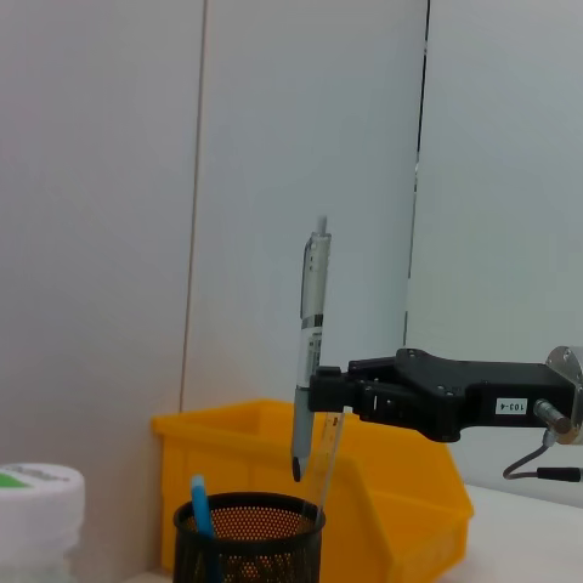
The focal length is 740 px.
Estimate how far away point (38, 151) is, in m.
0.47
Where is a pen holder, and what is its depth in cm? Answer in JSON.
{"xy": [256, 547], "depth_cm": 36.6}
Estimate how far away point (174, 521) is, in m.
0.39
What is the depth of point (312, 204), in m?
0.75
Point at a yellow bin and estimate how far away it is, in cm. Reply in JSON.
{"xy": [400, 510], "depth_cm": 59.9}
